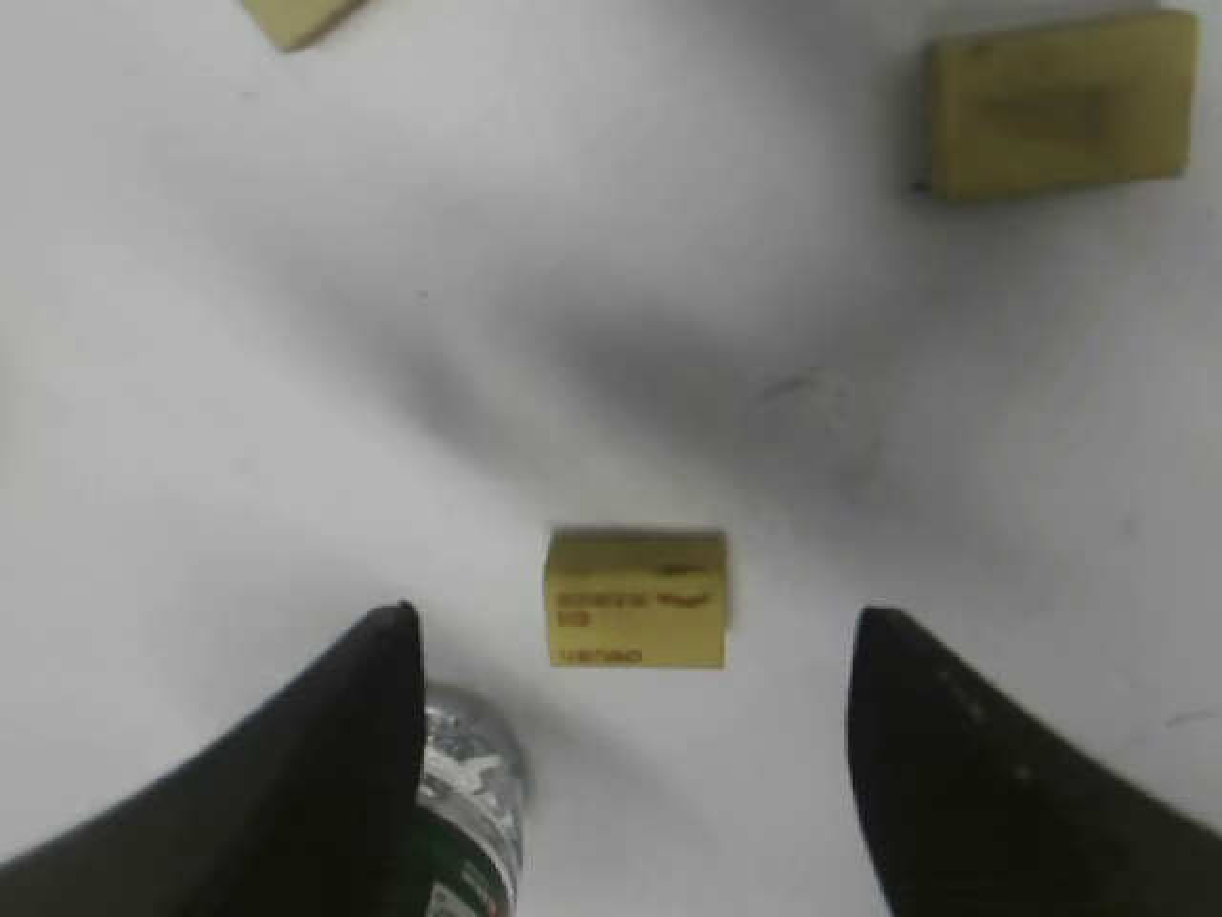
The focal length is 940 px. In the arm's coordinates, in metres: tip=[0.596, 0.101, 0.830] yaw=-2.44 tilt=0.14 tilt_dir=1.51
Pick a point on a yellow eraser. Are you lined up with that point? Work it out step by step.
Yellow eraser: at (1083, 104)
Going straight down, the gripper lands at: (657, 485)
Error right in the picture ~ 0.054 m
Error up in the picture ~ 0.067 m
Picture right, in the arm's axes = (cos(yaw), sin(yaw)) = (cos(-2.44), sin(-2.44)) = (-0.764, -0.645)
Picture up, in the arm's axes = (-sin(yaw), cos(yaw)) = (0.645, -0.764)
Move = error right * picture right + error up * picture up = 0.054 * (-0.764, -0.645) + 0.067 * (0.645, -0.764) = (0.002, -0.086) m
Target = tip + move = (0.596, 0.101) + (0.002, -0.086) = (0.598, 0.015) m
Distance to move = sqrt(0.002**2 + (-0.086)**2) = 0.086 m
Lined up (within 0.02 m)? 0.086 >= 0.02, so no
